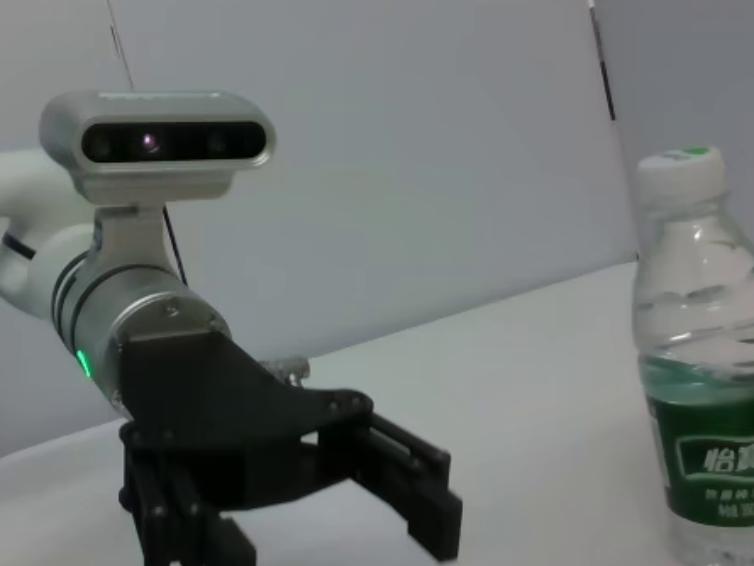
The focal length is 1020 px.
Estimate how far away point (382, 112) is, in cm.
87.2
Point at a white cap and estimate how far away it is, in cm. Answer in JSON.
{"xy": [685, 177], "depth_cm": 39.8}
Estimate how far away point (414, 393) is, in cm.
74.4
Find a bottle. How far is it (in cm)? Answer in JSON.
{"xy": [710, 317], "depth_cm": 40.0}
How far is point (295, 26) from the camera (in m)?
0.846
